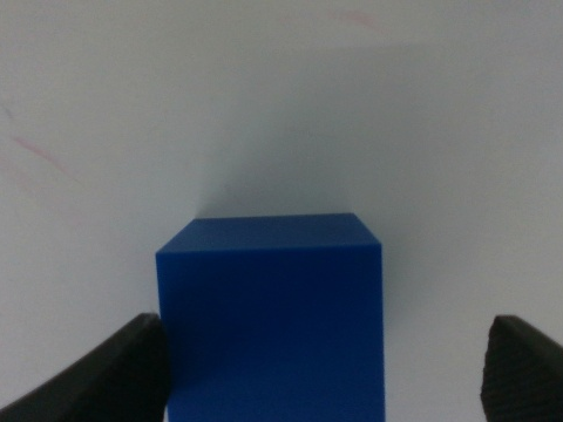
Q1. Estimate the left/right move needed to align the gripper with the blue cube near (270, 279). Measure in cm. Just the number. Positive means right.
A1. -1.3

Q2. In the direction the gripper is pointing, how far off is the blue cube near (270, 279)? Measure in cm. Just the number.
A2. 0.7

